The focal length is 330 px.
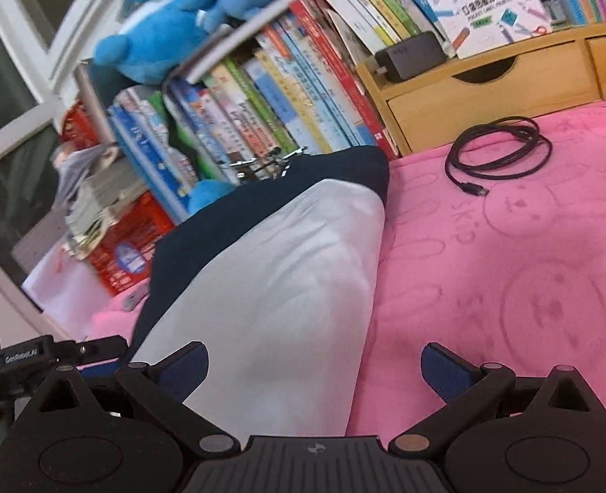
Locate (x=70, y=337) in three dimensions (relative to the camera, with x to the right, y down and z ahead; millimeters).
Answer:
(-538, 197, 606)

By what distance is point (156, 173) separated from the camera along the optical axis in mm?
477

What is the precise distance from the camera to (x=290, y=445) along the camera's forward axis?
0.054 metres

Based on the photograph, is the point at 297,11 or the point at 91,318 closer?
the point at 297,11

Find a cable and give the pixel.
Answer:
(500, 152)

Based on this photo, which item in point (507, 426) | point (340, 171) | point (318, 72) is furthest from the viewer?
point (318, 72)

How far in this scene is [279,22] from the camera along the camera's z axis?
0.330m

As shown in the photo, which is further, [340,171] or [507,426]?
[340,171]

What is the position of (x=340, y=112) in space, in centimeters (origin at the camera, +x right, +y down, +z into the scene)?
(4.5, -16.6, 38.5)

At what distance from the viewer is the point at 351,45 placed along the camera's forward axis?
0.331 meters

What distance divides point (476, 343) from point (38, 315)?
0.805 m

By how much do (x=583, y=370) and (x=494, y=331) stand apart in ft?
0.177

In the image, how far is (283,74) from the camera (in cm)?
37.5

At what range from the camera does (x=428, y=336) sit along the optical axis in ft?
0.559

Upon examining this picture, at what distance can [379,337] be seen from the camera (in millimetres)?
193

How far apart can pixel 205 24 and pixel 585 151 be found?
452mm

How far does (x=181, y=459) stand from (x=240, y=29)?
0.424 metres

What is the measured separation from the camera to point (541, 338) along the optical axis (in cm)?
12.5
